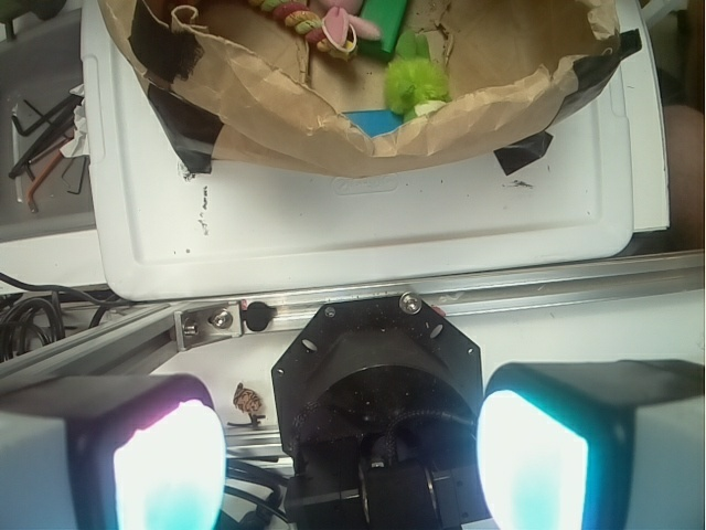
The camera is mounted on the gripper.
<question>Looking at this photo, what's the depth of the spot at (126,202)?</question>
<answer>about 255 millimetres</answer>
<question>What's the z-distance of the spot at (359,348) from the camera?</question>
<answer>about 220 millimetres</answer>
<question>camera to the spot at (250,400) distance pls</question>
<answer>about 291 millimetres</answer>
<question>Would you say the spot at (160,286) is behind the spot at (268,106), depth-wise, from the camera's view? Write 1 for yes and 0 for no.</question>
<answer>1</answer>
